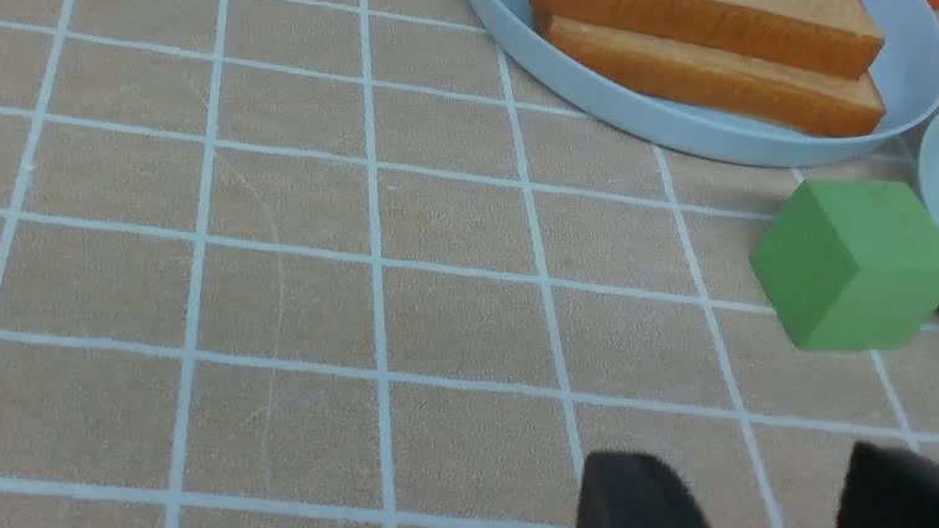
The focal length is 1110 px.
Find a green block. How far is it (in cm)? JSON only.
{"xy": [858, 268], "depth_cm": 29.2}
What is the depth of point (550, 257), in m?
0.319
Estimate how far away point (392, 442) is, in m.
0.264
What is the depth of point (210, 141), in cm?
32.3
